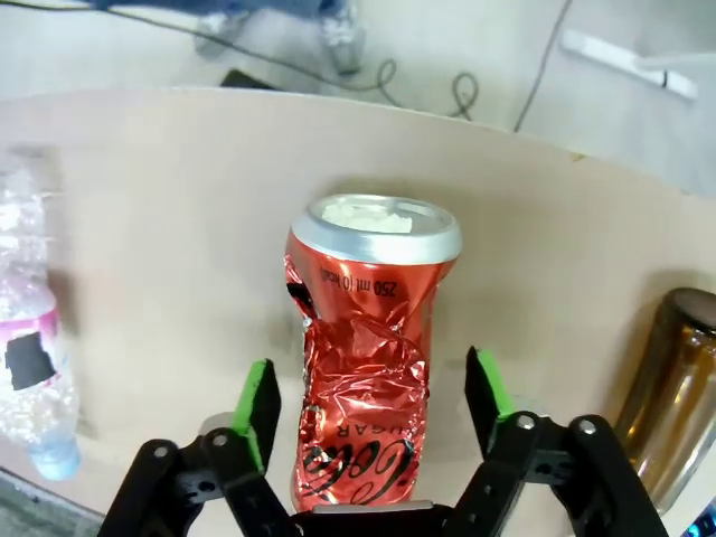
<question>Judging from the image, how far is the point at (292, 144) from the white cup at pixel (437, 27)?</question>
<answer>I don't see a white cup.</answer>
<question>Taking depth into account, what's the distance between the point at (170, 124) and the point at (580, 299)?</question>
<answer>0.170 m.</answer>
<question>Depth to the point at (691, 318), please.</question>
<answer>0.118 m.</answer>
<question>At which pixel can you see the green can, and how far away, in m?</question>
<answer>I don't see a green can.</answer>
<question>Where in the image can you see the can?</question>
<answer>(364, 370)</answer>
